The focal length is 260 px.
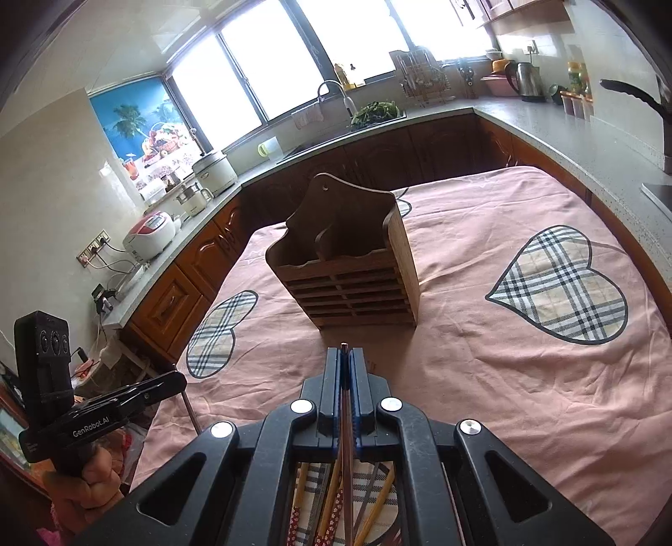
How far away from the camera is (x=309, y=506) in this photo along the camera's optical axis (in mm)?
186

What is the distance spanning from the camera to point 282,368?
0.333m

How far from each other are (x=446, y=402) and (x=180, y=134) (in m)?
2.632

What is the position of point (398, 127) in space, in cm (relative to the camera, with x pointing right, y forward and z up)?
(28.0, 107.2, 79.2)

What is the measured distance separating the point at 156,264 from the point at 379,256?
3.948 ft

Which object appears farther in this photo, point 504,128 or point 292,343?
point 504,128

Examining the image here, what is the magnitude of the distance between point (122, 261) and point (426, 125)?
1.820m

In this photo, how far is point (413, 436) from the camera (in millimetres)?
62

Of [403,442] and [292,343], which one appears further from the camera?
[292,343]

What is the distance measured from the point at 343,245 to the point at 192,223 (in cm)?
135.3

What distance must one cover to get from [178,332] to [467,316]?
115.7 cm

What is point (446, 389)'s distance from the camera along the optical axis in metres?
0.226

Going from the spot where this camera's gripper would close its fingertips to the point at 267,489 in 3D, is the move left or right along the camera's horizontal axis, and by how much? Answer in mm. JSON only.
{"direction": "left", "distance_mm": 18}

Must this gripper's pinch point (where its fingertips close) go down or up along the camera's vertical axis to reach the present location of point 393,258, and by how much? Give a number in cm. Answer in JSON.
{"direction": "up", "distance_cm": 6.5}

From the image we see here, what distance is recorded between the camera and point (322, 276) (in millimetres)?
280

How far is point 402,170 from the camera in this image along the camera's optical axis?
1.243 metres

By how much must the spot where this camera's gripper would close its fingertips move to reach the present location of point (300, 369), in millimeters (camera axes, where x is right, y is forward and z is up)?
(-53, 192, -69)

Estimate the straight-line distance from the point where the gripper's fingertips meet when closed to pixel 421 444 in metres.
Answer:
0.074

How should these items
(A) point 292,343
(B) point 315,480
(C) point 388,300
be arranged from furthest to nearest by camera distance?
(A) point 292,343 → (C) point 388,300 → (B) point 315,480

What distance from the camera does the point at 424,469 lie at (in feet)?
0.165

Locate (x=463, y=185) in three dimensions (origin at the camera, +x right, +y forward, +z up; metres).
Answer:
(0.265, 0.487, 0.225)

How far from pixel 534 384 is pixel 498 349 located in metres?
0.057

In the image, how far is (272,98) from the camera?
1.659 m

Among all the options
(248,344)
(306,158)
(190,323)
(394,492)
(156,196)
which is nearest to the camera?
(394,492)

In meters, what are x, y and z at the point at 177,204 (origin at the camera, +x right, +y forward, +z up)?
(-1.099, 1.417, 0.560)

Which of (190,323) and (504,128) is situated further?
(190,323)

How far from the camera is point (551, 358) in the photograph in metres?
0.188
